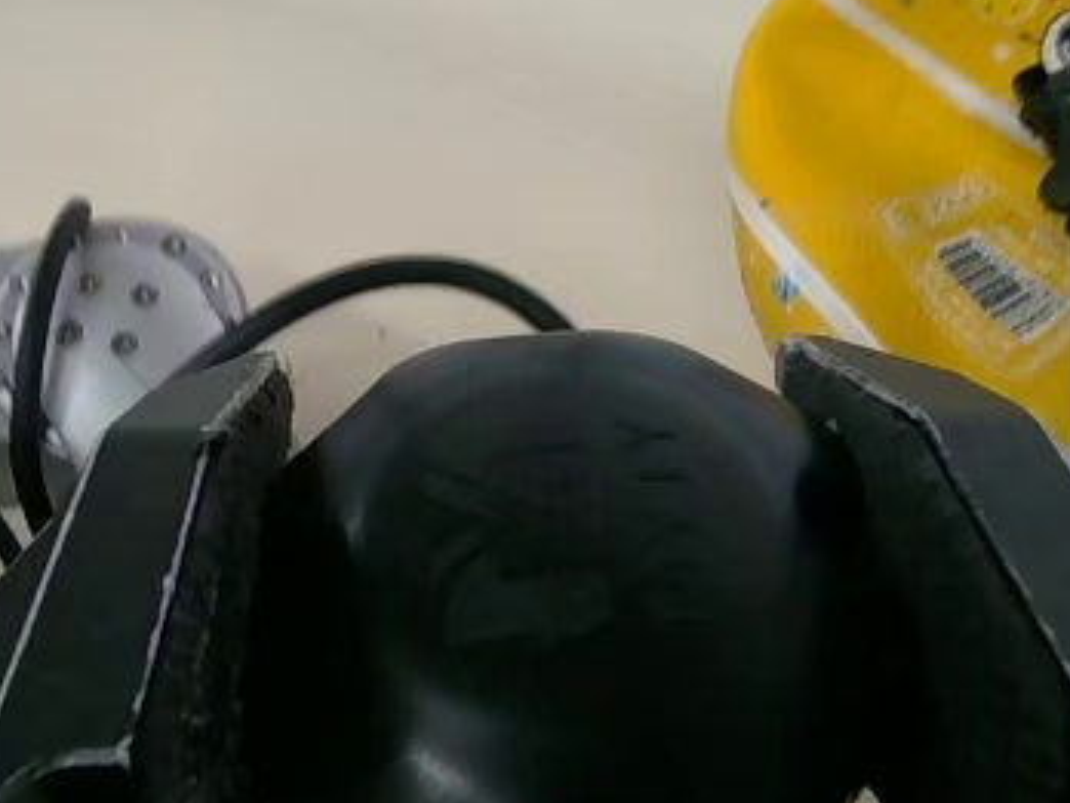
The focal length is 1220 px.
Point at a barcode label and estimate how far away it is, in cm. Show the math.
Location: (982, 272)
Opposite edges: (945, 244), (1050, 325)
Apparent size = sqrt((1050 - 945)^2 + (325 - 244)^2) = 133 px
Physical size: about 2.7 cm
Depth = focal length * physical size / apparent size = 1220 * 2.7 / 133 = 24.8 cm
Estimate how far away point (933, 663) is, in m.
0.073
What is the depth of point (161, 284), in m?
0.262
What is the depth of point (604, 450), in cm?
8.0
